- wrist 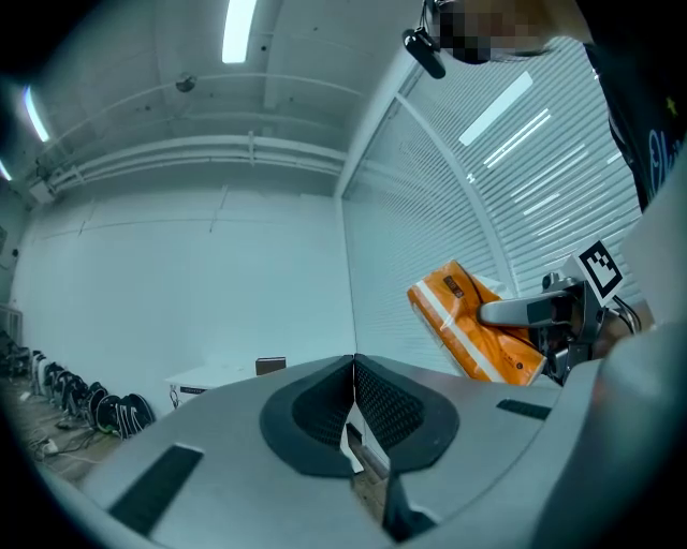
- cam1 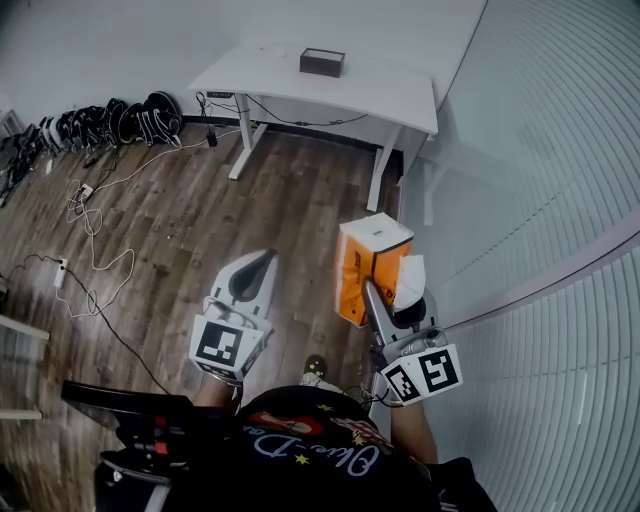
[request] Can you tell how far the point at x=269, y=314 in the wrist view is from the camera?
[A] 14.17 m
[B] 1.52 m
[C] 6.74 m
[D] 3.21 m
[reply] [B] 1.52 m
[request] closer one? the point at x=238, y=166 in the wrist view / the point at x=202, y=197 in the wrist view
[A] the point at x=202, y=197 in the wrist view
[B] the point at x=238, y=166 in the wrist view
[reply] [A] the point at x=202, y=197 in the wrist view
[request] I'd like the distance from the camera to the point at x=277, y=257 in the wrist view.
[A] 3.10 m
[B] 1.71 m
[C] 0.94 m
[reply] [B] 1.71 m
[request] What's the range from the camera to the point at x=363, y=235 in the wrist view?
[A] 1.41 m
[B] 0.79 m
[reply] [A] 1.41 m
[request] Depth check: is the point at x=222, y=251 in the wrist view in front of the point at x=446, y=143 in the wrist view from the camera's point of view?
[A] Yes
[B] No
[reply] [B] No
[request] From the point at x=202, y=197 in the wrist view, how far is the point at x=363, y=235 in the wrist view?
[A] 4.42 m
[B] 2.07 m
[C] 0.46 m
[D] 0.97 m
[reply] [B] 2.07 m
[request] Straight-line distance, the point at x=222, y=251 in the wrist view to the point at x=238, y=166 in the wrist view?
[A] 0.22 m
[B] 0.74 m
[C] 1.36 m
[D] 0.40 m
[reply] [C] 1.36 m
